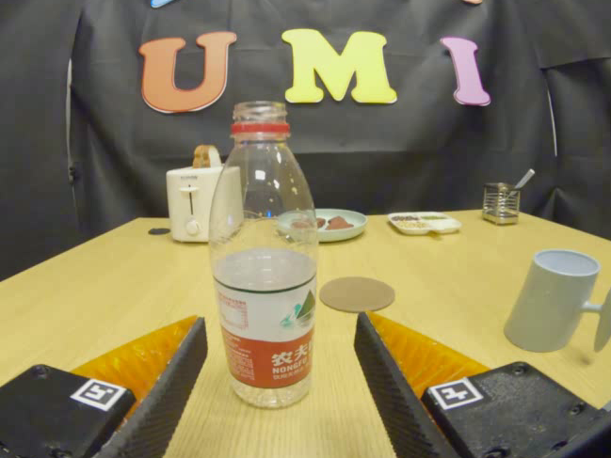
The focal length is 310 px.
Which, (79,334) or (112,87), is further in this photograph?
(112,87)

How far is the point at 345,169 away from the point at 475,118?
1.758 ft

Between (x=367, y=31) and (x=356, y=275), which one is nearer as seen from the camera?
(x=356, y=275)

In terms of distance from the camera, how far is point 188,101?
0.782 meters

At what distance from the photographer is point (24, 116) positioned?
1.776 feet

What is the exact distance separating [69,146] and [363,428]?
3.611ft

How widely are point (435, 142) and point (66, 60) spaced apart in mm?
1261

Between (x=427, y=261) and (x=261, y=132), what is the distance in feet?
1.432

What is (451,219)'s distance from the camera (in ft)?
2.323

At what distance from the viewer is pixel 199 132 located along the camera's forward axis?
805mm

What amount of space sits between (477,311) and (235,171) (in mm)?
341

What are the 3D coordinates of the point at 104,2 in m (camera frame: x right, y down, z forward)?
(-0.720, -0.938, 0.624)

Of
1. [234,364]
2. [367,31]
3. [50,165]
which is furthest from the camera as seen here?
[367,31]

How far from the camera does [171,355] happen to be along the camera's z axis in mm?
109

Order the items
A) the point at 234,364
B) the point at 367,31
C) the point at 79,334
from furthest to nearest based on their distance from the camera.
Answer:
the point at 367,31 → the point at 79,334 → the point at 234,364

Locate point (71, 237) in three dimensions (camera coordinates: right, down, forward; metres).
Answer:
(-0.739, 0.050, 0.777)

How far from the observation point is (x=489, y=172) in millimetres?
937

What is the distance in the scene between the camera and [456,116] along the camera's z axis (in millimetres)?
871

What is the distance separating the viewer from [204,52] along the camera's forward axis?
2.490ft

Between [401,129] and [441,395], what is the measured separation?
91.7 centimetres

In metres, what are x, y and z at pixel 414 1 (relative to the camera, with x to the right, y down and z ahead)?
(0.444, -0.956, 0.790)

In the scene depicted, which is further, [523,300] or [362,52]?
[362,52]

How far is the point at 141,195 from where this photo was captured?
0.846 metres
